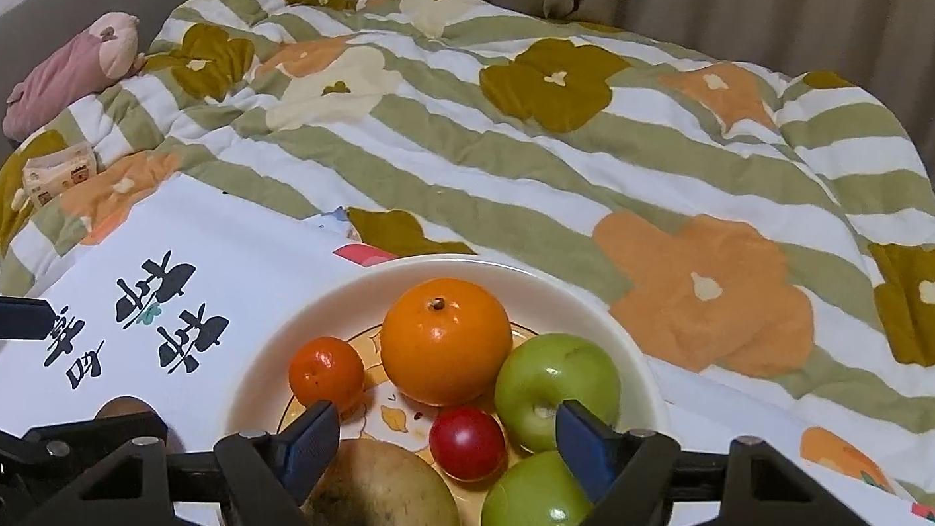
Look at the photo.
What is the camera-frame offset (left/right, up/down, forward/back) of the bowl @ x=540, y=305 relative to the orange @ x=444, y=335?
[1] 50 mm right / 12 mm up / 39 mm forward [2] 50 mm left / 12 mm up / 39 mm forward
1
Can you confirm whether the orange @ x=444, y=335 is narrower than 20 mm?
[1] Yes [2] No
2
